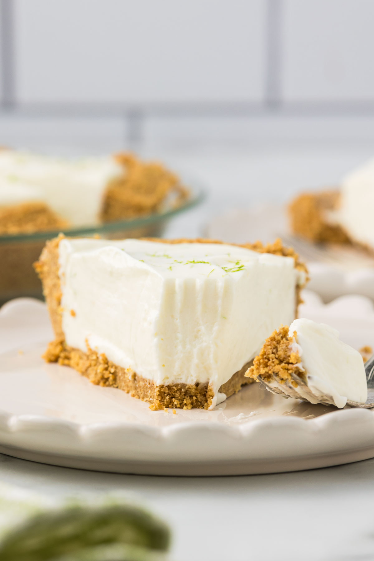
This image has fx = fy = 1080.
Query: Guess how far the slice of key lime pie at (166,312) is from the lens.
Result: ~14.8 in
